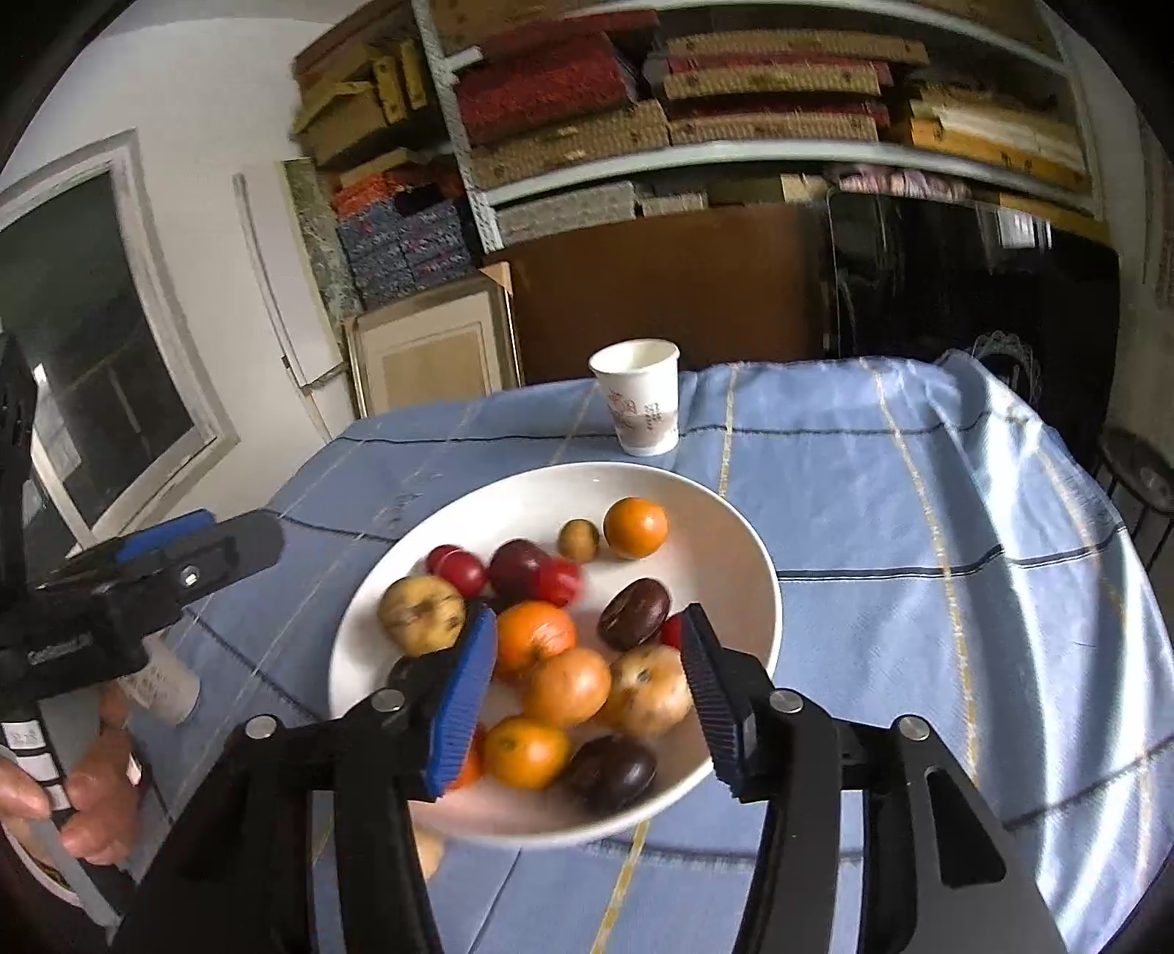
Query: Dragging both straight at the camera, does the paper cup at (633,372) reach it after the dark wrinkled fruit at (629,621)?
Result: yes
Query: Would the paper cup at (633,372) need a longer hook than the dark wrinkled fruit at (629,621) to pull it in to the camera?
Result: yes
